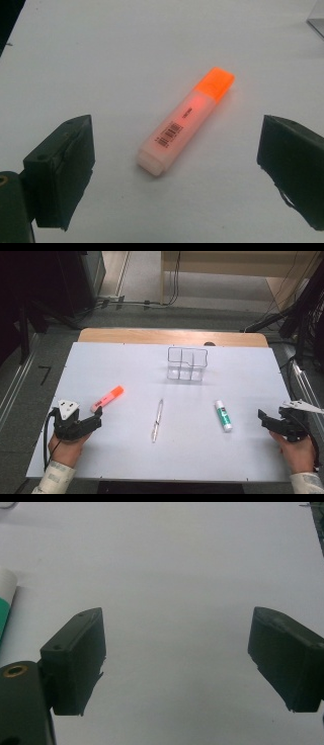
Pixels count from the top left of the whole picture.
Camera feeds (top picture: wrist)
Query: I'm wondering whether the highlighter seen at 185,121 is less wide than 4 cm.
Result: Yes
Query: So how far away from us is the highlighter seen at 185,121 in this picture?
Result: 0.17 m from the camera.
